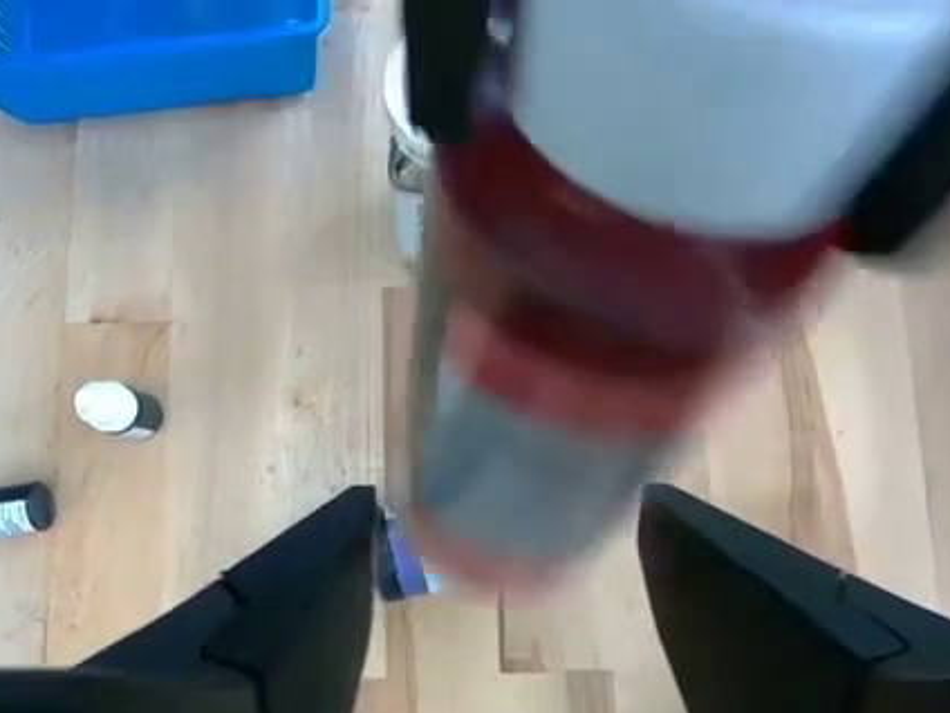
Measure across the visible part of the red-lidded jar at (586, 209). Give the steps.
Actual span ≈ 2.8 cm
Edges: (470, 137), (779, 329)
Apparent span = √((779 - 470)² + (329 - 137)²) = 364 px
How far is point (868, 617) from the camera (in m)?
0.07
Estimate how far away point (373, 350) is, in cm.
30.1
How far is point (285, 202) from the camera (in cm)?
31.0
